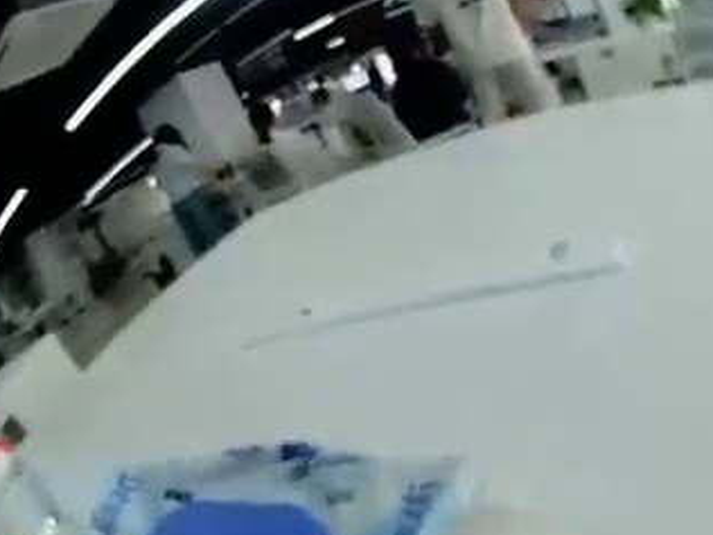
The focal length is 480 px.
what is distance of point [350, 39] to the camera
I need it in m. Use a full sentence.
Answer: The camera is separated from point [350, 39] by 3.07 metres.
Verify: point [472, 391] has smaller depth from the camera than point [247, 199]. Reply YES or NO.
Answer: YES
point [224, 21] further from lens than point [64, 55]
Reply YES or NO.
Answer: YES
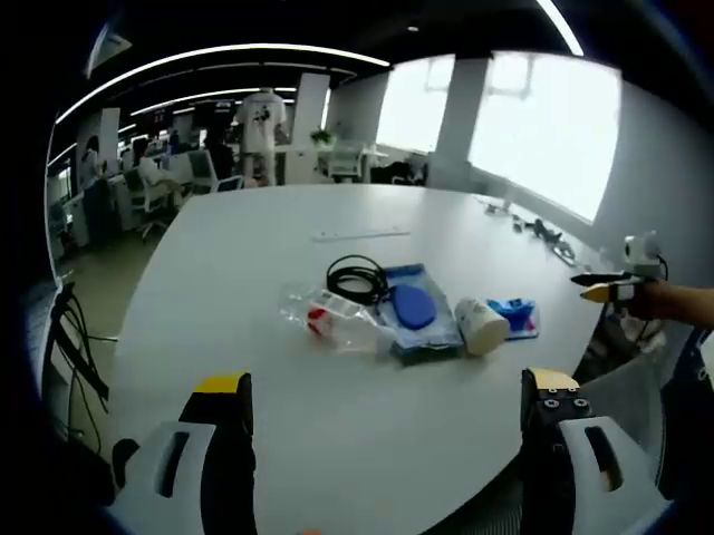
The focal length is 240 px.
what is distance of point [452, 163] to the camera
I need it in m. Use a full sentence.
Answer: The camera is separated from point [452, 163] by 1.56 metres.
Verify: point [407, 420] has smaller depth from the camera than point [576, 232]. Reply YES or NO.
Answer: YES
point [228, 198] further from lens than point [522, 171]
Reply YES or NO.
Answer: NO
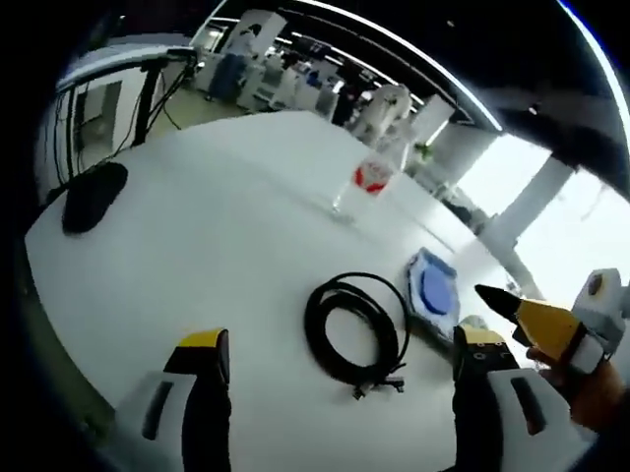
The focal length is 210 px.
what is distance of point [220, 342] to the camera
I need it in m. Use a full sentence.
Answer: The camera is separated from point [220, 342] by 0.08 metres.
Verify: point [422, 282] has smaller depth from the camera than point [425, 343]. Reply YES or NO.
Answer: NO
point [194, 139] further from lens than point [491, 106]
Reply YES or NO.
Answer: NO
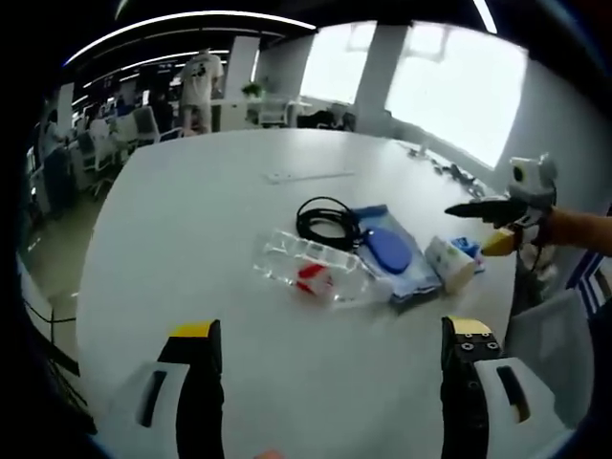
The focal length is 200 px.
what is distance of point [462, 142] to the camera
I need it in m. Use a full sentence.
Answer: The camera is separated from point [462, 142] by 1.80 metres.
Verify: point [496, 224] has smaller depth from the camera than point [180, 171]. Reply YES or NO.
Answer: YES
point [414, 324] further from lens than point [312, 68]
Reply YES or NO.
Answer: NO
